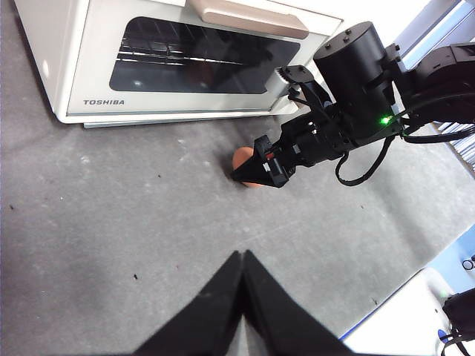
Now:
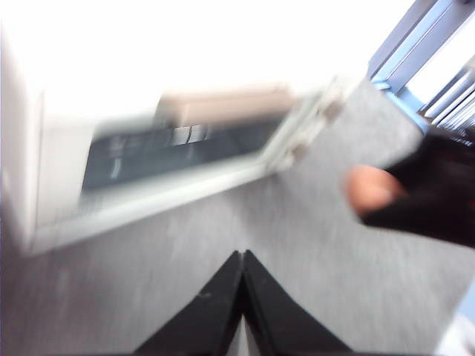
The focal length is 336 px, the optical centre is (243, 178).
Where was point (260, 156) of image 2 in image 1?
[267, 98]
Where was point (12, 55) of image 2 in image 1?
out of view
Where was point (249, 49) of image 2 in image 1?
out of view
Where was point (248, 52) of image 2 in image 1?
out of view
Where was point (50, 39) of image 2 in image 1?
out of view
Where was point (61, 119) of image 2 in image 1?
[104, 1]
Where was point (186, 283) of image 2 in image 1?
[191, 195]
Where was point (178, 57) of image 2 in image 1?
out of view
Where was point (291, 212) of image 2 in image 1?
hidden
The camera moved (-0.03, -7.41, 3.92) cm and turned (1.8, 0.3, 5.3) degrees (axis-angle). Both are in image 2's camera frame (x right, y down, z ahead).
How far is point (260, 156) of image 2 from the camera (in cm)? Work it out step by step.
Match in image 1: (267, 98)
Lens distortion: small
Corrected for the turn = (267, 98) rotated by (-1.8, -0.3, -5.3) degrees = (258, 107)
Disparity in y = 107 - 156 = -49 px
Pixels from centre = 107 - 178 = -71 px
Depth = (focal length · move down - pixels from centre · move ahead) / disparity = (336 · (-7.41) - (-71) · 3.92) / (-49) = (-2489.76 - (-278.32)) / (-49) = -2211.44 / (-49) = 45.1 cm
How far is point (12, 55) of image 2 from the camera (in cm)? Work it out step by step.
Match in image 1: out of view, so can't triangulate
Depth by eye ≈ 19.1 cm
